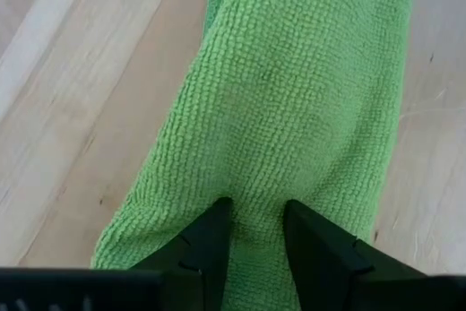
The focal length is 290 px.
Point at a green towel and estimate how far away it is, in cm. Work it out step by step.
Location: (277, 134)
Opposite edges: (175, 102), (380, 187)
Size in pixels = √((380 − 175)² + (187 − 102)²) = 222 px
Real size ≈ 7.7 cm
Depth = focal length × real size / size in pixels = 290 × 7.7 / 222 = 10.1 cm
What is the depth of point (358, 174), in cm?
10.2
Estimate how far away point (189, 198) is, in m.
0.096
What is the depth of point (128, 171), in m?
0.101
